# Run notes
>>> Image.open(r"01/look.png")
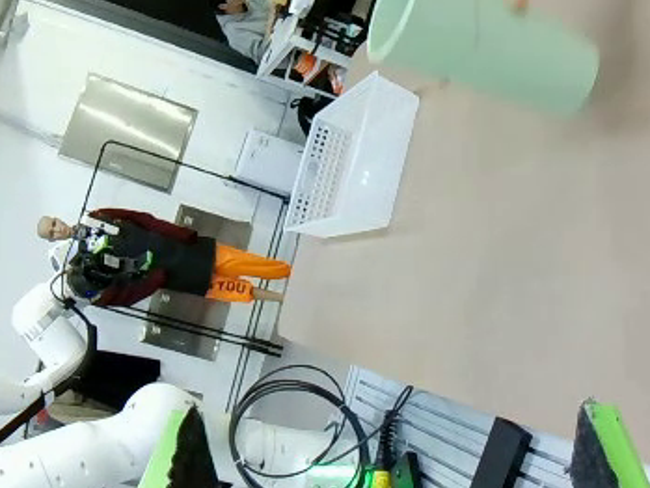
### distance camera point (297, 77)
approx. 3.94 metres

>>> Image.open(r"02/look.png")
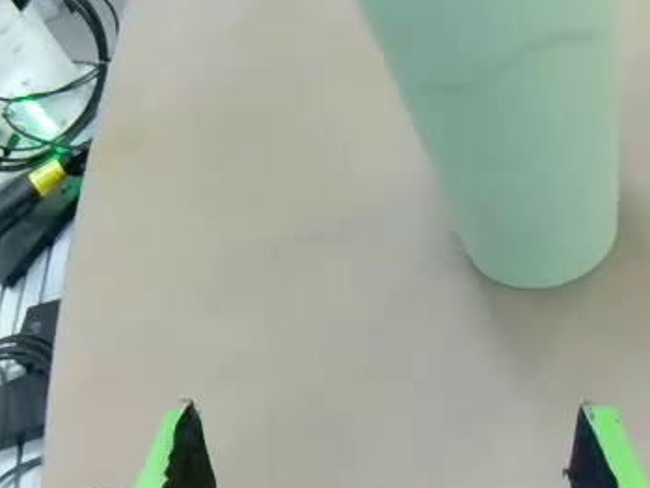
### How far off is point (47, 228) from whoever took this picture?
approx. 0.70 metres

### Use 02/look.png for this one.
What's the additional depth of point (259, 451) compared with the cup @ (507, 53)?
approx. 0.08 metres

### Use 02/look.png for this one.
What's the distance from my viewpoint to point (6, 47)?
approx. 0.75 metres

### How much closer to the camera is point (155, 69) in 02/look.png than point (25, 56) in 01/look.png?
3.53 metres

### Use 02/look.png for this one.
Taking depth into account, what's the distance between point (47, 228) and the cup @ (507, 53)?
approx. 0.63 metres

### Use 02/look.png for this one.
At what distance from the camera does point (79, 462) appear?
approx. 0.28 metres

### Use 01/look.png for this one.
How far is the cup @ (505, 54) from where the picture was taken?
approx. 0.48 metres

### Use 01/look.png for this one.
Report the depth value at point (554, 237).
approx. 0.54 metres

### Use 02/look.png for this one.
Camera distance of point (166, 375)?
approx. 0.30 metres

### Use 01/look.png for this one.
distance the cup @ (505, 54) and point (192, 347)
approx. 4.06 metres

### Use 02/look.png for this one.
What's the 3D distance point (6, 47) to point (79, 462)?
approx. 0.64 metres

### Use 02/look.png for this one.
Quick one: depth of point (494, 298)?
approx. 0.26 metres

